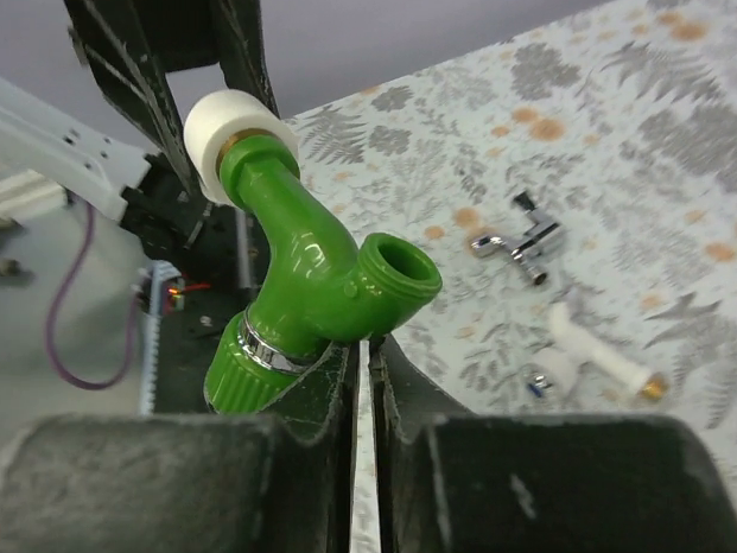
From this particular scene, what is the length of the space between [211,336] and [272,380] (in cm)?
40.2

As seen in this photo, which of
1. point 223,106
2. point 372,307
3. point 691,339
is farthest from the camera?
point 691,339

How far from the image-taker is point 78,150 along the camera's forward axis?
0.417 metres

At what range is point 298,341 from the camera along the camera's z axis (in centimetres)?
12.7

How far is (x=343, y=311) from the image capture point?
0.112m

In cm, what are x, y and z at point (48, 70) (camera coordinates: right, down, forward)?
(-45.1, -29.0, 65.0)

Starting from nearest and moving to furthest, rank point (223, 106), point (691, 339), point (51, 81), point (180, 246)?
point (223, 106) < point (691, 339) < point (180, 246) < point (51, 81)

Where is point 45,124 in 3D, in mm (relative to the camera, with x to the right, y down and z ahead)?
(-284, -134, 405)

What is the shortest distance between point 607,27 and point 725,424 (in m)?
0.547

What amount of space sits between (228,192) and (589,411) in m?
0.333

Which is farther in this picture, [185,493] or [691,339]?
[691,339]

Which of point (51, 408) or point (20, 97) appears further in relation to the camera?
point (51, 408)

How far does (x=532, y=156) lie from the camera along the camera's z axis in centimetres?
54.0

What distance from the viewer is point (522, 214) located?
0.496 metres

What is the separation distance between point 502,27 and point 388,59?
0.190 metres

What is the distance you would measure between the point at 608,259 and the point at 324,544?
0.443 m

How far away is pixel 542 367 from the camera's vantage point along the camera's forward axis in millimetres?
361

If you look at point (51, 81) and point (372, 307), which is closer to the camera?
point (372, 307)

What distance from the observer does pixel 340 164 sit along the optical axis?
0.624m

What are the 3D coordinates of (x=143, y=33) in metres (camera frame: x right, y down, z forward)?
(-0.086, -0.092, 0.176)

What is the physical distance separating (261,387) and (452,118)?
1.836ft

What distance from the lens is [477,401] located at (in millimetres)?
397

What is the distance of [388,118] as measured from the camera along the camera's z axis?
25.71 inches
